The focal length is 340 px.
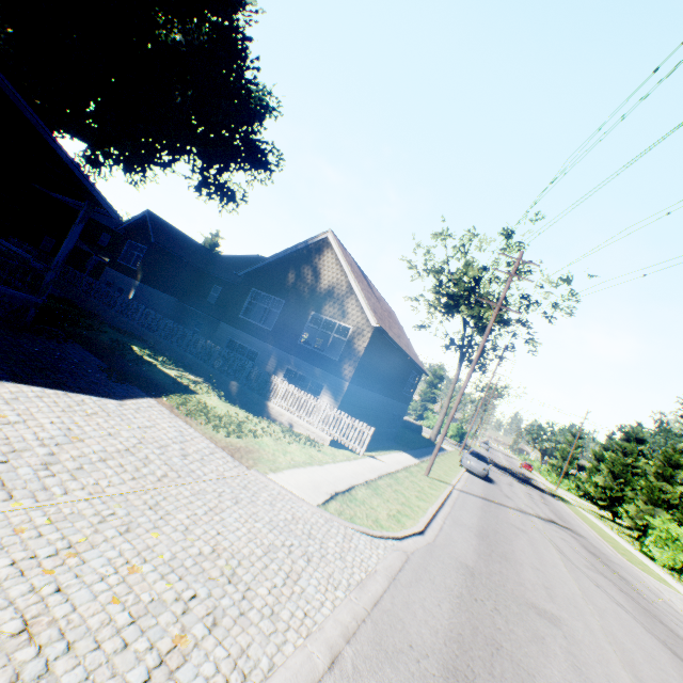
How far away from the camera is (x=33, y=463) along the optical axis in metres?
4.82

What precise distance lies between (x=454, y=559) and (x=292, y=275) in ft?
56.4

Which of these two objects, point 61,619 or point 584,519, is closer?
point 61,619

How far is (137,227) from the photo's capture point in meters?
29.2

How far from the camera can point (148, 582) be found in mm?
3688

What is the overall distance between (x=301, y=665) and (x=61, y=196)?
16.1 metres

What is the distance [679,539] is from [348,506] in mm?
28043

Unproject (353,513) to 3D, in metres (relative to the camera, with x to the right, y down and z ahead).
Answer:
(0.28, 3.99, 7.91)

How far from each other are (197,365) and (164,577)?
16.6 meters

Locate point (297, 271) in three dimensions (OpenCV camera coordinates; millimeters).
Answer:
(-2772, -4375, 21375)

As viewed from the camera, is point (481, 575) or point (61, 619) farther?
point (481, 575)

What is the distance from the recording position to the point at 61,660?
8.66ft

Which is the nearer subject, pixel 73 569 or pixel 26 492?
pixel 73 569

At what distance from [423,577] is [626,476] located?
47.0m

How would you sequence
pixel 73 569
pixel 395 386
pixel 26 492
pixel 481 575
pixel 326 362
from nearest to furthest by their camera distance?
pixel 73 569
pixel 26 492
pixel 481 575
pixel 326 362
pixel 395 386

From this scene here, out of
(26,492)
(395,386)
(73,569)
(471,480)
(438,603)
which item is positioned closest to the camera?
(73,569)

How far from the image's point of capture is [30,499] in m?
4.16

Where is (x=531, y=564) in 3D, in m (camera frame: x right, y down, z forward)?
(5.93, 6.92, 10.62)

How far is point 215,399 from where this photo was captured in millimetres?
13008

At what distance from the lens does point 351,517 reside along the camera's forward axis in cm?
768

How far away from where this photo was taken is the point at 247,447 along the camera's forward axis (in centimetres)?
930

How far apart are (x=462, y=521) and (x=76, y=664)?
38.5ft

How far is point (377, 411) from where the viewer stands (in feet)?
79.2
